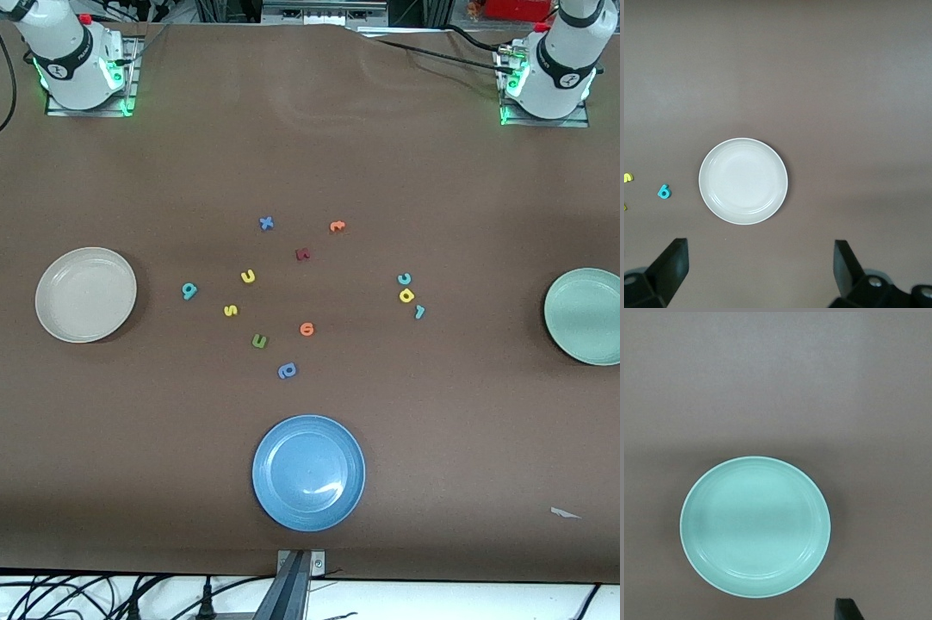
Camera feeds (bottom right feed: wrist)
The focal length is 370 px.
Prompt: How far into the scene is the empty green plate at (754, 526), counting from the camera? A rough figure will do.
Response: The depth is 50cm.

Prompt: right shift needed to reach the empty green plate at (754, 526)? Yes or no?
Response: Yes

